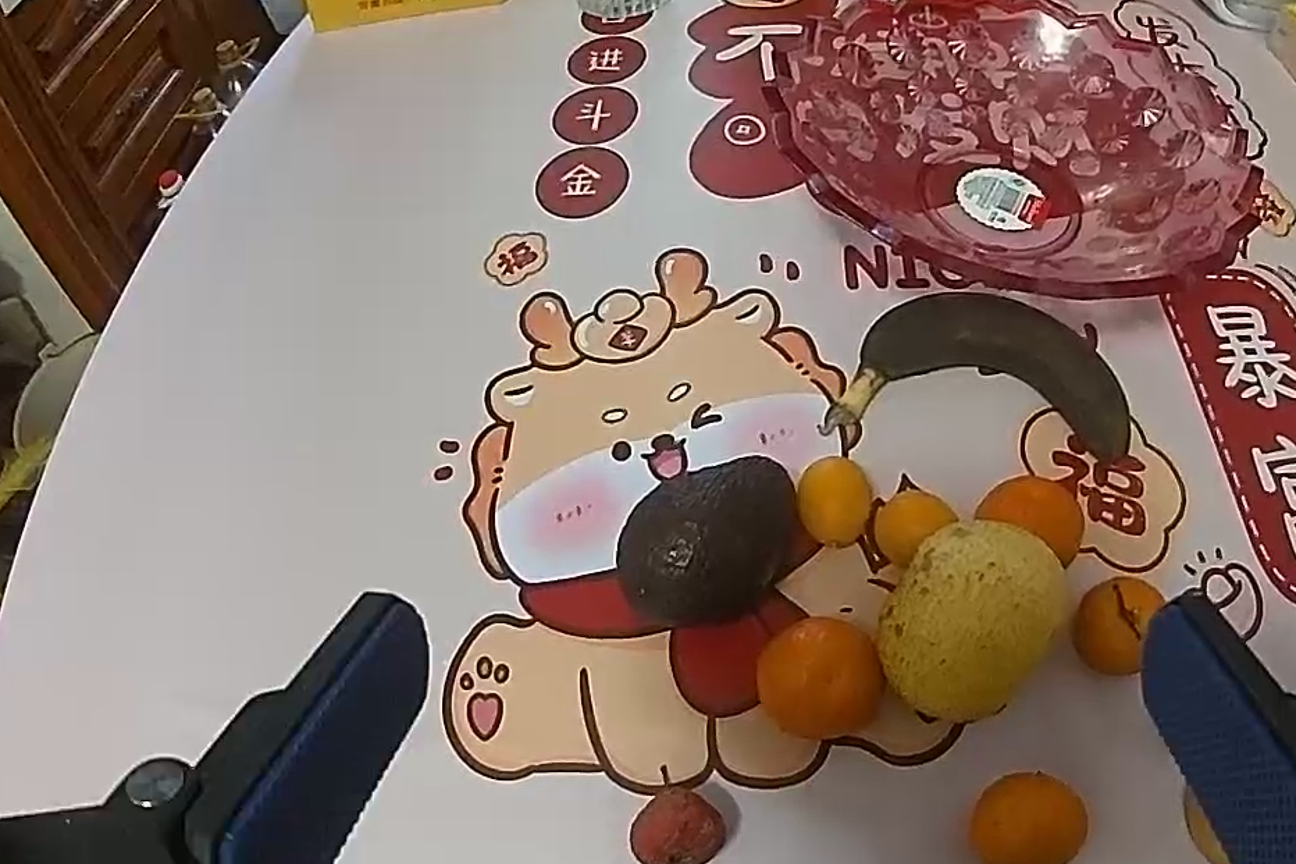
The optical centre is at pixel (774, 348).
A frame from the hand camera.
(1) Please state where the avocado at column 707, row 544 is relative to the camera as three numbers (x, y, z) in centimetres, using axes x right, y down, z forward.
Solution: -2.4, 6.6, 30.1
